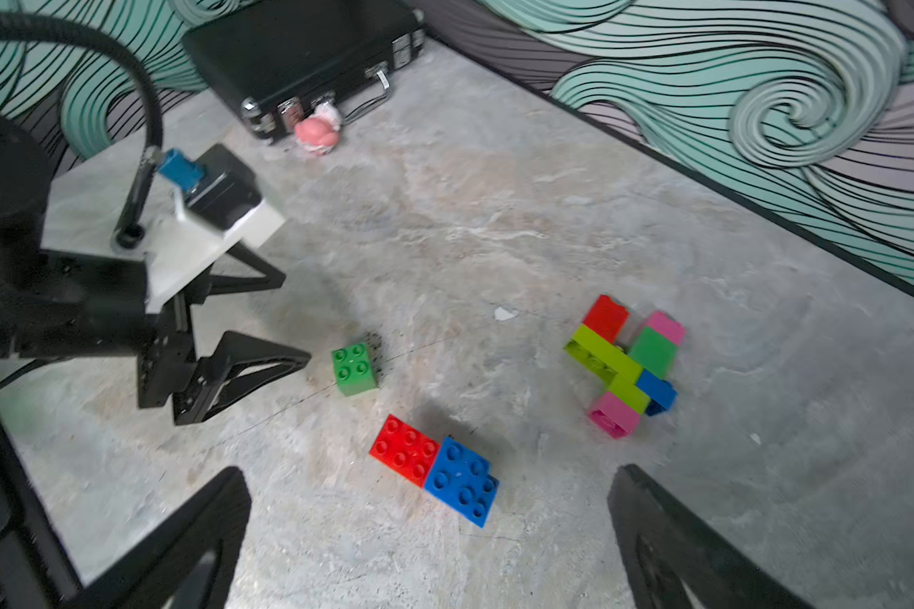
1. For my lab report, what is the width of the blue brick at <460, 483>?
Approximately 4.6cm
2. Kindly provide the distance between the black case at <295, 51> and the blue brick at <460, 483>.
Approximately 53.8cm
